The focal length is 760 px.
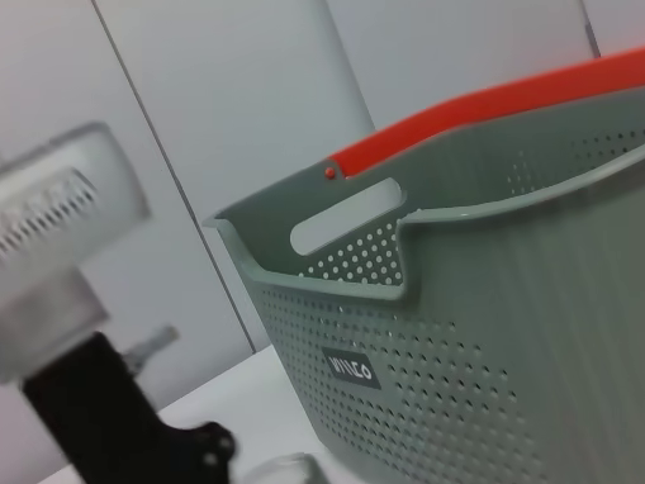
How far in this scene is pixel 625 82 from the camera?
507 millimetres

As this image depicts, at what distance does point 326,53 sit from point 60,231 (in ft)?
2.03

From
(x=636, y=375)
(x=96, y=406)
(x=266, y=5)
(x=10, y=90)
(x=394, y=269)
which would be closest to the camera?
(x=636, y=375)

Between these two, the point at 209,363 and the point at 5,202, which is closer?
the point at 5,202

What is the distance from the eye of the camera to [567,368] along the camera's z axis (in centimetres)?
29.3

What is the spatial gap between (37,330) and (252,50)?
1.918ft

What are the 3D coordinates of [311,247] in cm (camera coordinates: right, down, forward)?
(-1.3, 0.7, 89.5)

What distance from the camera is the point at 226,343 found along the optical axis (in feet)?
2.78

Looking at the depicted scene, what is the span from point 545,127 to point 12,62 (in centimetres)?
50.1

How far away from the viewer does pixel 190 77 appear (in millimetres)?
817

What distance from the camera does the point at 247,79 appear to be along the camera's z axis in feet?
2.77

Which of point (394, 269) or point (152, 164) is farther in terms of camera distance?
point (152, 164)

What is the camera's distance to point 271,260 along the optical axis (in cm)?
58.5

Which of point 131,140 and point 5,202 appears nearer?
point 5,202

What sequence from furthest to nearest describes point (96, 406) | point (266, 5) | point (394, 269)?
point (266, 5) > point (394, 269) > point (96, 406)

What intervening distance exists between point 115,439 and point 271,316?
0.18 m

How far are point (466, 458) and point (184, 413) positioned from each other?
0.45m

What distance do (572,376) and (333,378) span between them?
0.19 meters

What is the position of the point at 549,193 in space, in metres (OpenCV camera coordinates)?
(0.078, -0.017, 0.266)

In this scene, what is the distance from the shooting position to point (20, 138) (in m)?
0.75

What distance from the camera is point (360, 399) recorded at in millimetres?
444

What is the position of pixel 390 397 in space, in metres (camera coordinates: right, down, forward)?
(0.036, 0.081, 0.404)

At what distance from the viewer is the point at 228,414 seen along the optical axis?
0.71 metres
